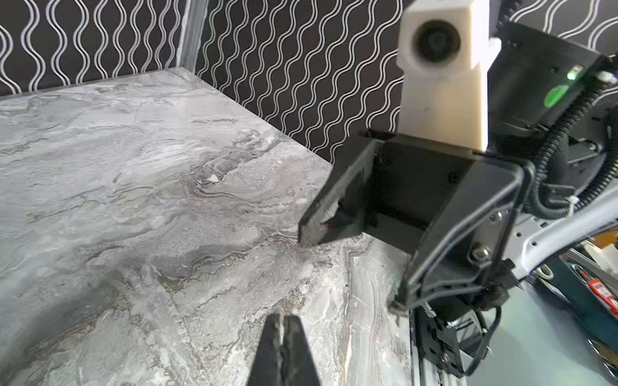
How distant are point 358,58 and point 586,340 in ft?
2.58

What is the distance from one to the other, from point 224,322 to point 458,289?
0.849 feet

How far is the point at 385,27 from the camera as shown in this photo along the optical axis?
1.898 feet

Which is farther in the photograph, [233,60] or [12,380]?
[233,60]

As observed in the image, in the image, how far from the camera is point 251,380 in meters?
0.07

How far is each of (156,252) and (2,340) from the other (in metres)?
0.14

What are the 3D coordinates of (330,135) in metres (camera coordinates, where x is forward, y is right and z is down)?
(0.731, 0.054, -0.150)

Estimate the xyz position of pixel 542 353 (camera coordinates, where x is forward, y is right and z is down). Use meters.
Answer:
(0.569, 0.441, 0.283)

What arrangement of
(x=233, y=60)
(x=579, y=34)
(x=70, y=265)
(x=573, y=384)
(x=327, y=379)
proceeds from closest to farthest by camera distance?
1. (x=70, y=265)
2. (x=327, y=379)
3. (x=579, y=34)
4. (x=573, y=384)
5. (x=233, y=60)

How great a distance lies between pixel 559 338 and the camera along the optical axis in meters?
0.63

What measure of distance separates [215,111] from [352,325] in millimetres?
512

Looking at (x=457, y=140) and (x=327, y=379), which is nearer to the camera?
(x=457, y=140)

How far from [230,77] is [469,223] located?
0.76 metres

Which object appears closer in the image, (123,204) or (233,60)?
(123,204)

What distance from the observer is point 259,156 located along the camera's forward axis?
584 mm

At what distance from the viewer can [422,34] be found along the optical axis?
13.5cm

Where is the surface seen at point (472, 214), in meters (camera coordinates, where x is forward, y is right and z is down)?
(0.126, 0.072, 0.008)

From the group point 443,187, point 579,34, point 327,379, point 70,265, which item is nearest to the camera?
point 443,187

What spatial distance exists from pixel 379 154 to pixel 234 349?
25.7cm

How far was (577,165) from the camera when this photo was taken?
0.24 meters

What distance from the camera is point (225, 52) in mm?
717

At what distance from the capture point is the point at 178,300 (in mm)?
304

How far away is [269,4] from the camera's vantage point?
62.9 centimetres
